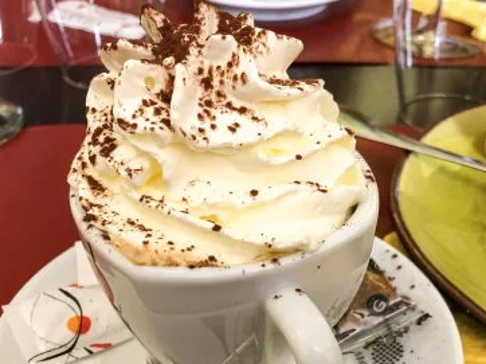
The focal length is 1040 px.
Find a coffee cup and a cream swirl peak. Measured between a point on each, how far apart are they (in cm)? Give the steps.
Coffee cup: at (243, 317), depth ≈ 28.3 cm
Cream swirl peak: at (212, 147), depth ≈ 28.9 cm
Gap in the image plane ≈ 4.8 cm
Depth gap = 28.9 - 28.3 = 0.6 cm
Distance = √(gap in the image plane² + depth gap²) = √(4.8² + 0.6²) = 4.8 cm
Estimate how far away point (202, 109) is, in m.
0.30
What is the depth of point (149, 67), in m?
0.30
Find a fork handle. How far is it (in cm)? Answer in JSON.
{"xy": [465, 163], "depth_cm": 41.6}
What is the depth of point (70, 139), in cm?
46.7
